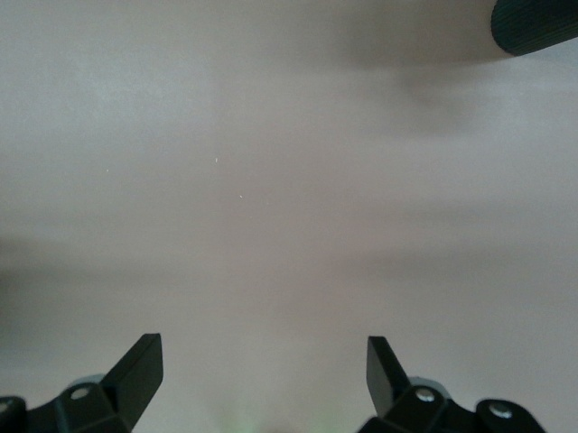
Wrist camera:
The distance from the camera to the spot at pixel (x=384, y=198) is 55 centimeters.
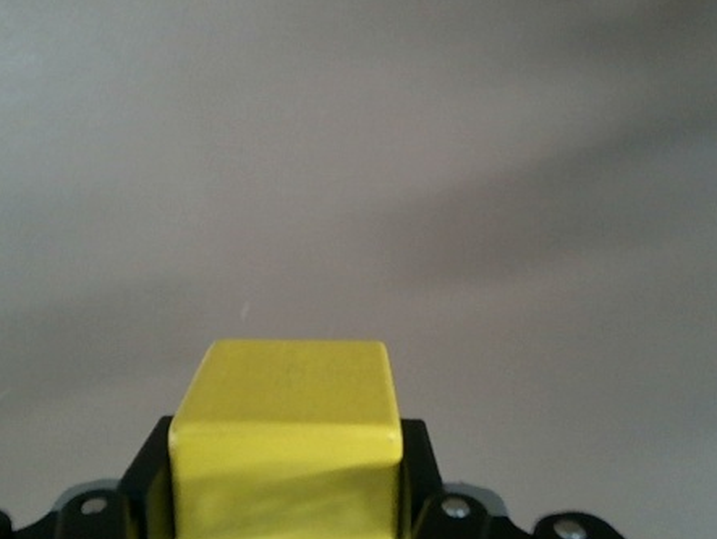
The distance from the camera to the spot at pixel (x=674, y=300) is 40 centimeters.
